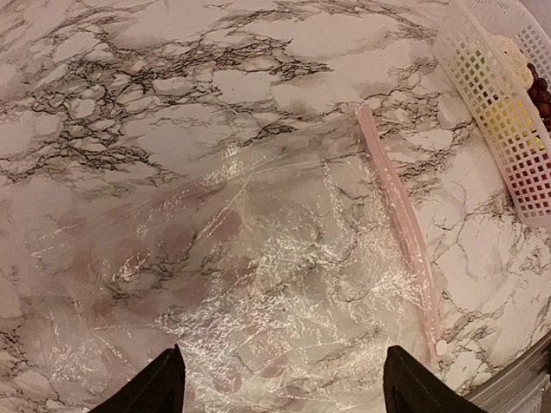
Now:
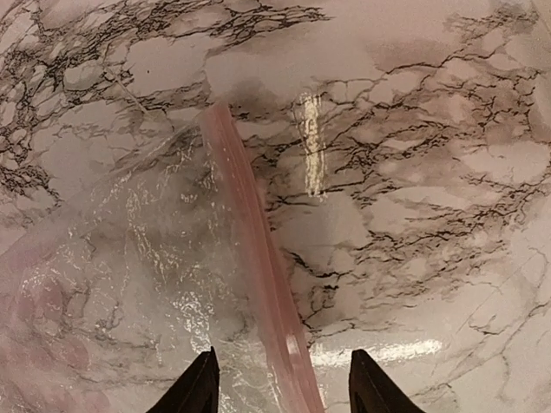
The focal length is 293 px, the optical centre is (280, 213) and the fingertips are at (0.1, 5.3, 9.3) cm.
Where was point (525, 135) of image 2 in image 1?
[437, 126]
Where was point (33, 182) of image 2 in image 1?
[128, 159]
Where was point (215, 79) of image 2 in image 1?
[279, 98]
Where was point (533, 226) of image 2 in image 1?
[451, 170]
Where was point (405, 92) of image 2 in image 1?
[375, 108]
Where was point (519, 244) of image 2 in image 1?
[446, 180]
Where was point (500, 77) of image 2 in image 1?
[419, 98]
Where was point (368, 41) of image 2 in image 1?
[353, 82]
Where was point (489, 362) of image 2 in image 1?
[452, 248]
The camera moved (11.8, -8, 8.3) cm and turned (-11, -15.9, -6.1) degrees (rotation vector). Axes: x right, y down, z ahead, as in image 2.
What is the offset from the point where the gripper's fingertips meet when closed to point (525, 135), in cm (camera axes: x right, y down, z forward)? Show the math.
In image 1: (437, 126)
Lens distortion: too large to triangulate
Estimated depth ≈ 13.2 cm
Right of the camera ≈ 15.0 cm
Down from the camera ≈ -4.7 cm
From the fingertips = (right, down, depth) − fingertips = (15.0, -4.7, 13.2) − (0.1, 5.3, 9.3) = (14.9, -10.0, 3.9) cm
Between the fingers? no
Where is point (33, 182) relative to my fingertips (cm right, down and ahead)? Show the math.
In image 1: (128, 159)
Lens distortion: too large to triangulate
Estimated depth ≈ 15.6 cm
Right of the camera ≈ -17.5 cm
Down from the camera ≈ -2.2 cm
From the fingertips = (right, down, depth) − fingertips = (-17.5, -2.2, 15.6) − (0.1, 5.3, 9.3) = (-17.6, -7.5, 6.3) cm
Between the fingers? no
